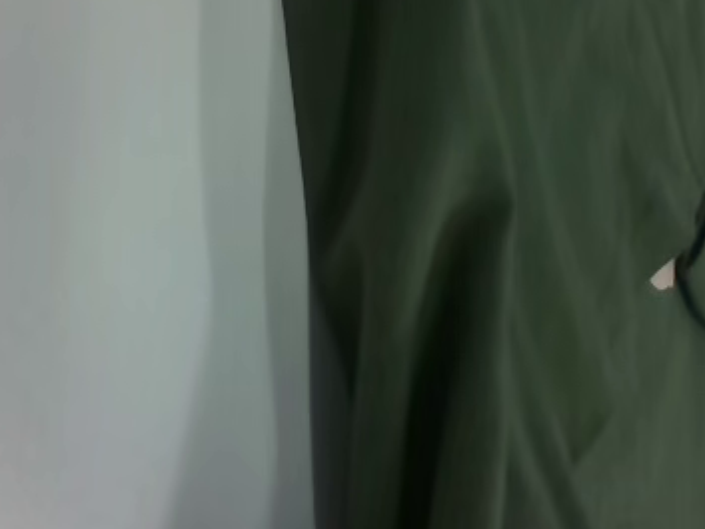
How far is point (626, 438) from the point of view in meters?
0.316

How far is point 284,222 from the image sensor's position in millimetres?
195

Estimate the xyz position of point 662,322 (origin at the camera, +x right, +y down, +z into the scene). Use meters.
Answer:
(0.087, 0.016, 0.349)

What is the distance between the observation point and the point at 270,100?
7.62 inches

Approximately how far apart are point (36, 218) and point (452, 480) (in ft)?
0.285

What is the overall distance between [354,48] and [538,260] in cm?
8.0

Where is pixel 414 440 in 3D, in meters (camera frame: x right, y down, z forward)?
(0.010, 0.030, 0.205)

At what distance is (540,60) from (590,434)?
8.8cm

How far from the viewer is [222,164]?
182 millimetres

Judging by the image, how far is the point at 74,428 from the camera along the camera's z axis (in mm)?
152

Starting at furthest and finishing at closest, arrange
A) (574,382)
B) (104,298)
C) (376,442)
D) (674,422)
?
(674,422) → (574,382) → (376,442) → (104,298)

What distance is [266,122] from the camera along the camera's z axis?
0.632 feet

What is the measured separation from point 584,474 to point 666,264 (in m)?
0.088

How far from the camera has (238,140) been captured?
0.186 meters

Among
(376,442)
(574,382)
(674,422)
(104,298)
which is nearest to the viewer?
(104,298)

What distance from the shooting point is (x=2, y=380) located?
0.469ft

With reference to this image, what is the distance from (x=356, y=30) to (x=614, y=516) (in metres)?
0.157

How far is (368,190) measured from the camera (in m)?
0.203

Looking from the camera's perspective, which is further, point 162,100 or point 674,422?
point 674,422

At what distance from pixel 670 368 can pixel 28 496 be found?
24.3 cm

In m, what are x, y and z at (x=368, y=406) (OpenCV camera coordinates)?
(0.003, 0.023, 0.201)

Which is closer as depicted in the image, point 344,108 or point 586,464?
point 344,108

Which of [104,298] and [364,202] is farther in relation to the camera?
[364,202]
